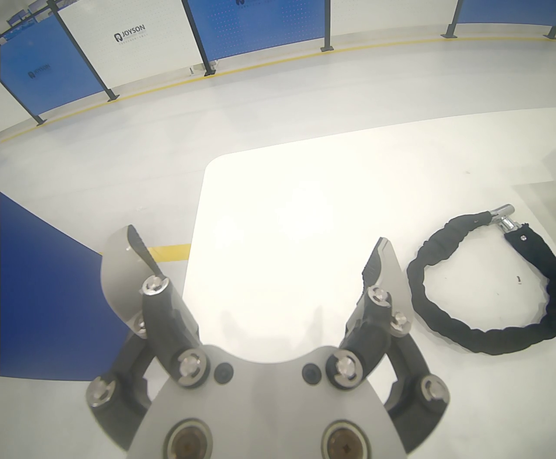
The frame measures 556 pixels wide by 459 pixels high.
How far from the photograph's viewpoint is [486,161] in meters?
0.371

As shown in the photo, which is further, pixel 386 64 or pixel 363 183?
pixel 386 64

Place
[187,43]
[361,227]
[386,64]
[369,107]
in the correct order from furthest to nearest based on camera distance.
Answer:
[187,43]
[386,64]
[369,107]
[361,227]

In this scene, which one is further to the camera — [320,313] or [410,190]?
[410,190]

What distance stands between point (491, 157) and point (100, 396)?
615 millimetres

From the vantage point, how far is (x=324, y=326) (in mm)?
272

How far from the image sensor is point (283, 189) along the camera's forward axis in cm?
41.8

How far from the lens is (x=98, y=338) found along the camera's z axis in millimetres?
697

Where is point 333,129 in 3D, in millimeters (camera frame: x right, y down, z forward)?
(473, -748, 1541)

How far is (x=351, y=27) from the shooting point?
2.224 meters

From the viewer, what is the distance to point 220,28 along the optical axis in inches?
88.03

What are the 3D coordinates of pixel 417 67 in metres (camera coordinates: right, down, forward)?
(1.413, -1.556, 1.855)

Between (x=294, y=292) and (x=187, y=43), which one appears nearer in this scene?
(x=294, y=292)

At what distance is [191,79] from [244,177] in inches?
118.90

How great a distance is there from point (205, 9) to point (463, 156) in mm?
2997

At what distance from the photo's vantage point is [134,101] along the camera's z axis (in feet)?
8.506

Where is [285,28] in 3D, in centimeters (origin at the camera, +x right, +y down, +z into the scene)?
(17.3, -229.4, 224.2)

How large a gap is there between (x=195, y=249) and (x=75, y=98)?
4.107m

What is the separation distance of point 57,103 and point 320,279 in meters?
4.524

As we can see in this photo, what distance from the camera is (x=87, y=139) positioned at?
88.81 inches

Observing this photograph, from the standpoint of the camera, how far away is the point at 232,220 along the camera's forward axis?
40.0cm

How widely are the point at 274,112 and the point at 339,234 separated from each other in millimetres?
1802

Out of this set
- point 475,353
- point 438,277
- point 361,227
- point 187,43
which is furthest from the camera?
point 187,43
